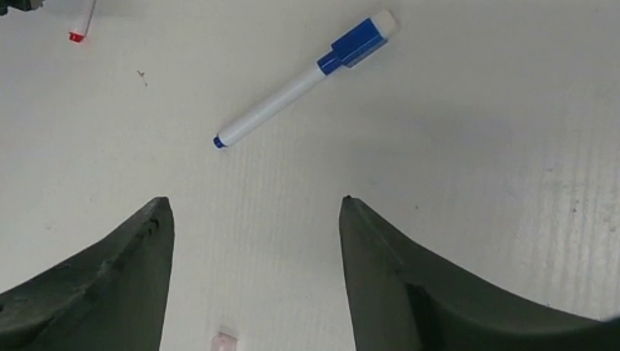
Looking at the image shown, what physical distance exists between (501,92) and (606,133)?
46 mm

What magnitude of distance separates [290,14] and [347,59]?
0.150 ft

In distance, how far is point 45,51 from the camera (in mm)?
338

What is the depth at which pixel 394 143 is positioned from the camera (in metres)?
0.267

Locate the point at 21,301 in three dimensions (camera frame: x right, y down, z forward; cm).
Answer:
(-4.1, 1.8, 7.4)

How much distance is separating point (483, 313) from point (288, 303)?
223mm

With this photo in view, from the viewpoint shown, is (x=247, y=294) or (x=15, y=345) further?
(x=247, y=294)

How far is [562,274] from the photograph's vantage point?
9.72 inches

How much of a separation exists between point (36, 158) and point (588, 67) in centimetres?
32.2

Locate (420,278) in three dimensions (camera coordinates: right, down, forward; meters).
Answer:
(0.018, 0.017, 0.091)

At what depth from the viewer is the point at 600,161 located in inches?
9.45

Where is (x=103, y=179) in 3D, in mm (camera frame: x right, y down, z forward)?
(-129, 3, 325)

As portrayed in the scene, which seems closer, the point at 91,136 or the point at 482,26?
the point at 482,26

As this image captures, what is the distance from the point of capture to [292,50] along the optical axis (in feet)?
0.926

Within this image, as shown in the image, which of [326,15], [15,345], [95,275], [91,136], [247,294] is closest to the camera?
[15,345]

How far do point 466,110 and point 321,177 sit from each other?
0.078 meters

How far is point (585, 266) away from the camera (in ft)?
0.800

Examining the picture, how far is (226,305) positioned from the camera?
301 millimetres

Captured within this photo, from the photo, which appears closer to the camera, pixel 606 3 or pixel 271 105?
pixel 606 3

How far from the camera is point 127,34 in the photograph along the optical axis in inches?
12.45

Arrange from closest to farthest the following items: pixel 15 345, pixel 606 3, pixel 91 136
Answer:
pixel 15 345 < pixel 606 3 < pixel 91 136

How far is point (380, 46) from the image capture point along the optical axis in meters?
0.267

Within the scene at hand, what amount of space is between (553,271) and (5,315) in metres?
0.233
